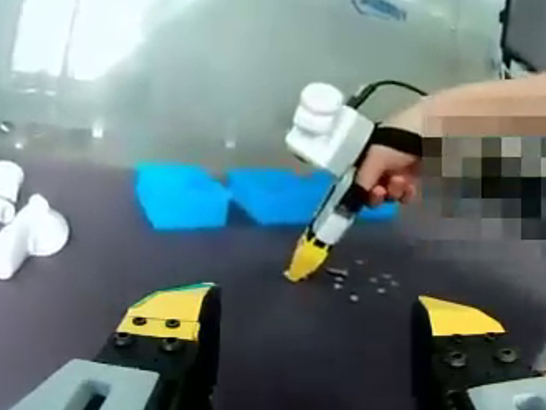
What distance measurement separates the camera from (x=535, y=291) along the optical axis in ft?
1.19

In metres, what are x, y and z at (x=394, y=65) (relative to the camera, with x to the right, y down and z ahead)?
(0.372, -0.427, 0.973)

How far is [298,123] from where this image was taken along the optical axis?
307mm

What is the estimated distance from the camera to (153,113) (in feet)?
2.31

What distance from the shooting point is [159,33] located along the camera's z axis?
2.117 ft

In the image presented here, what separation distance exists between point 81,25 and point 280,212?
53.8 centimetres

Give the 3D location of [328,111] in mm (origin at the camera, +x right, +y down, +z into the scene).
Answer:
(48, -82, 297)

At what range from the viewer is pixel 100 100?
0.64m

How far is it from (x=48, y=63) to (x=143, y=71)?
21.1cm

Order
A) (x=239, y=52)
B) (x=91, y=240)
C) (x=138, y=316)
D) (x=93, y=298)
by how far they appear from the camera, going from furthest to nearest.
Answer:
1. (x=239, y=52)
2. (x=91, y=240)
3. (x=93, y=298)
4. (x=138, y=316)

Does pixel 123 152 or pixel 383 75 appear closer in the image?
pixel 123 152

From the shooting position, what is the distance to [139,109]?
0.69 m

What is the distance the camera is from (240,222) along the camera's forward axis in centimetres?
53.2

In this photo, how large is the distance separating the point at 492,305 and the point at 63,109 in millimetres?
794

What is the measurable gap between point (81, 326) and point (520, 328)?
40.8 cm

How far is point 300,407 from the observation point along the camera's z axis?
204 millimetres

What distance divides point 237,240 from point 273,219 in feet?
0.31

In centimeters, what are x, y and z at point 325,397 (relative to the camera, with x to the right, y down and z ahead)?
(3.1, 13.5, 21.4)

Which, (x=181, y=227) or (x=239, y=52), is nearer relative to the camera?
(x=181, y=227)

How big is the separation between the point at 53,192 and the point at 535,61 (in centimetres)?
119.5

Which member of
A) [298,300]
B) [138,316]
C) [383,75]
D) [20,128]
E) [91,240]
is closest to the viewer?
[138,316]

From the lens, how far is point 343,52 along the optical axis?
0.87 m
